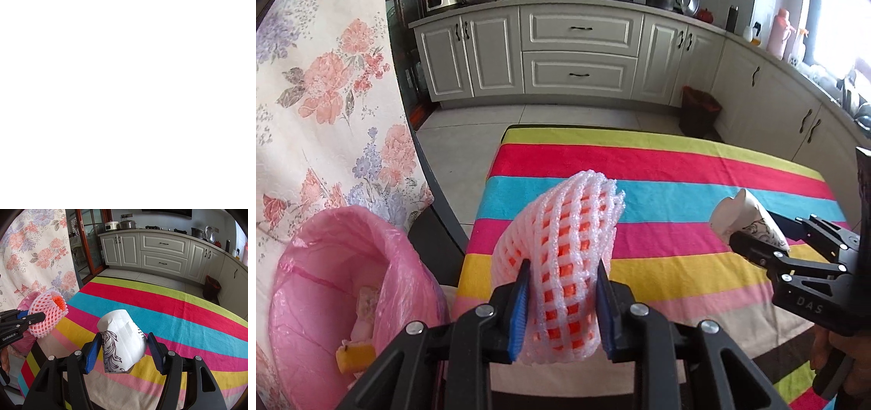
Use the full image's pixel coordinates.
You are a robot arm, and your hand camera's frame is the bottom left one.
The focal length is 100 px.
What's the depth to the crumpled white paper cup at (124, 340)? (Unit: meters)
I'd say 0.090 m.
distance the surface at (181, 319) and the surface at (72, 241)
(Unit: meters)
About 3.302 m.
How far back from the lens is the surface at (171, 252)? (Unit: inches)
41.2 in or so.
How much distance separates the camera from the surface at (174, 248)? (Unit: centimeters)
Maybe 99.1 cm.
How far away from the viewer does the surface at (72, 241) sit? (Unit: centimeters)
Approximately 199.7 cm.
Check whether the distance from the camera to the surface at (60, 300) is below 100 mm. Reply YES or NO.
NO.
